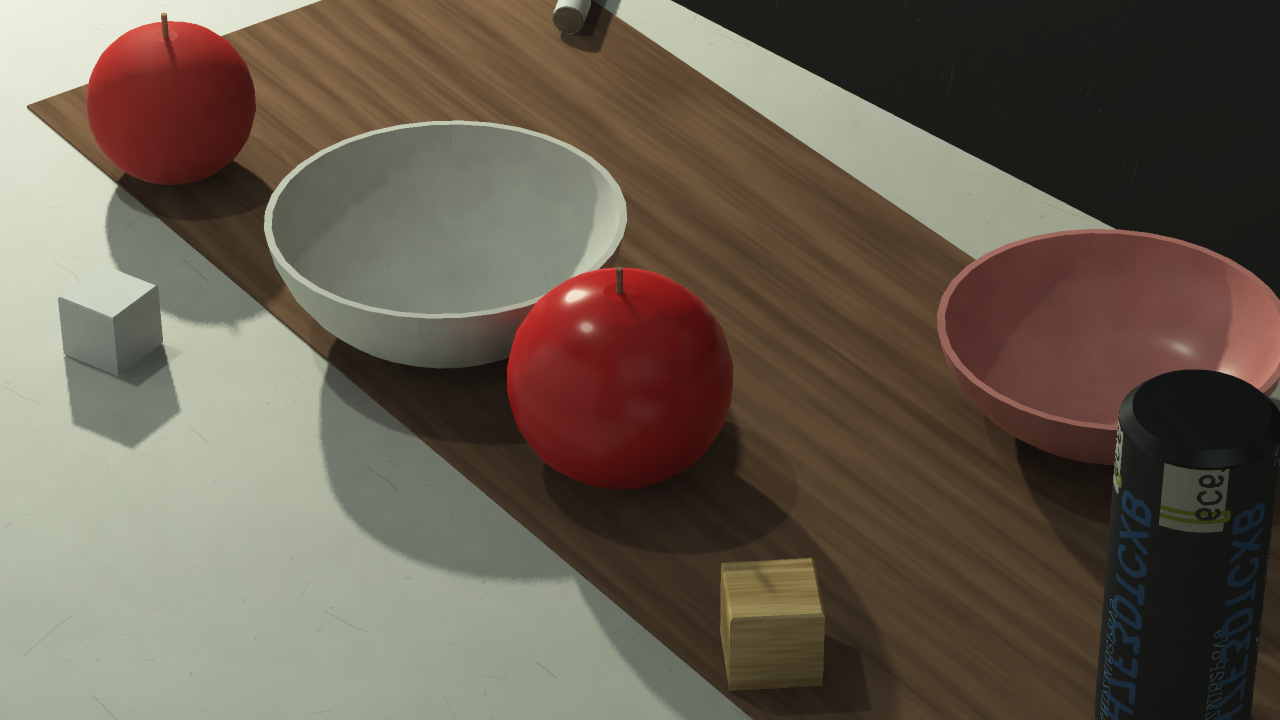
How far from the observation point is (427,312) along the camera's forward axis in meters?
1.56

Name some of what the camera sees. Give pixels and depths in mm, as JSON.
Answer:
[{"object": "block", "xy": [772, 624], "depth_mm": 1355}, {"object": "bowl", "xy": [440, 236], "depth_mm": 1590}]

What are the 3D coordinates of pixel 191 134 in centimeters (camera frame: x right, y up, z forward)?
(-18.2, 9.2, 160.3)

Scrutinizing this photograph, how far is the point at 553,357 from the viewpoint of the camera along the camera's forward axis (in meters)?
1.43

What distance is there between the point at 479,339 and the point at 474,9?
0.31 meters

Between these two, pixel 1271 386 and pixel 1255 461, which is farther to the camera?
pixel 1271 386

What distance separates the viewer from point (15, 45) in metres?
1.74

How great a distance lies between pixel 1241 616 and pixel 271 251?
1.373ft

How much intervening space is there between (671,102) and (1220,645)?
1.558ft

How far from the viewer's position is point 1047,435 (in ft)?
4.73

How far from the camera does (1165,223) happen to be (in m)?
2.09

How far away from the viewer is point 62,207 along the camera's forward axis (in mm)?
1629

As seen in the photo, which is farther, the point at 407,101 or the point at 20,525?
the point at 407,101

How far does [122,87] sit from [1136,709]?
0.52m

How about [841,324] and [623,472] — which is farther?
[841,324]

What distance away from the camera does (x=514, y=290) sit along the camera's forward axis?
1568 millimetres

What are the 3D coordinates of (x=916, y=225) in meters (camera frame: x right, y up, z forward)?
(0.113, 0.055, 1.614)

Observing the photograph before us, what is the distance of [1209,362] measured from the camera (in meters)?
1.52
